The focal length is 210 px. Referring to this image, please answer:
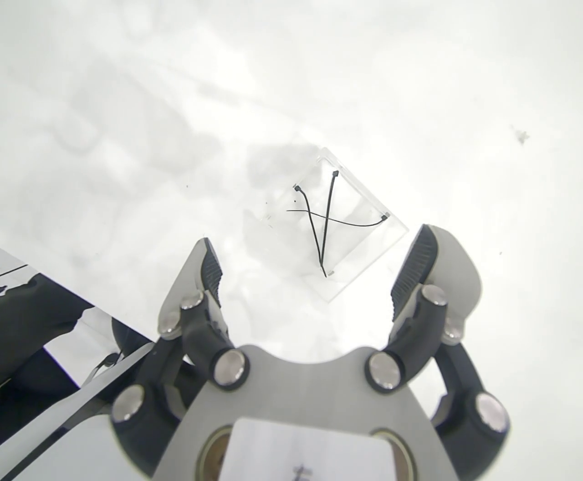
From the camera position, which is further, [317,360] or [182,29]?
[317,360]

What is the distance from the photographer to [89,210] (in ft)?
0.682

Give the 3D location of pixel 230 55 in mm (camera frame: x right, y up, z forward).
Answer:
(-65, 141, 168)

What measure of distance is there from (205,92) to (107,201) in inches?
5.85

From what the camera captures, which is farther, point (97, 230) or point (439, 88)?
point (97, 230)

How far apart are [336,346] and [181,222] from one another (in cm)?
22.2

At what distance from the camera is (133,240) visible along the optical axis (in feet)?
0.705

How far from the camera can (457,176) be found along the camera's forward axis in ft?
0.606

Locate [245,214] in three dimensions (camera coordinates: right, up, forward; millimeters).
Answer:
(-63, 10, 203)

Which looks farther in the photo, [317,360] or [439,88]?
[317,360]

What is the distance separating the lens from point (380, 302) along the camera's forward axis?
0.222 m

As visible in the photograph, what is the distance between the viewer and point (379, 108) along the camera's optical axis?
6.83 inches

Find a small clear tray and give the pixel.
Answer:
(365, 256)

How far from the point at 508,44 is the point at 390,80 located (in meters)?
0.092

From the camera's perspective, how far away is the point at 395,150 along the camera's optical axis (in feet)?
0.595

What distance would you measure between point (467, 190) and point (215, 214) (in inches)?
9.55

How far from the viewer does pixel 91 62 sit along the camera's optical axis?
0.173 metres

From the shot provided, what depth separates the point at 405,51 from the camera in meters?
0.162
